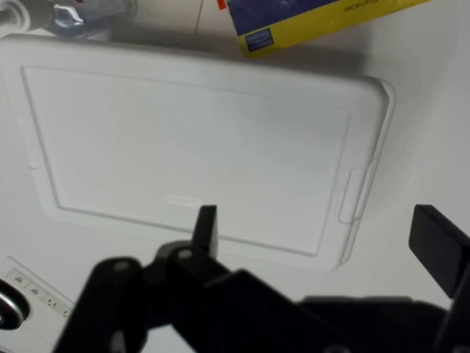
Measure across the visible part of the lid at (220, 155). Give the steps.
Real size ~ 32.6 cm
Opposite edges: (21, 125), (372, 178)
Size in the image = sqrt((372 - 21)**2 + (178 - 125)**2) = 355 px
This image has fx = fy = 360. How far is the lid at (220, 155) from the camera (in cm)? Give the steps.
Depth = focal length * real size / size in the image = 360 * 32.6 / 355 = 33.1 cm
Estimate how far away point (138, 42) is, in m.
0.398
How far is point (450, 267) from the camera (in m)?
0.130
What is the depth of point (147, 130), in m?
0.320
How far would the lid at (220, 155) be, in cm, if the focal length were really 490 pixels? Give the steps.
Depth = focal length * real size / size in the image = 490 * 32.6 / 355 = 45.0 cm
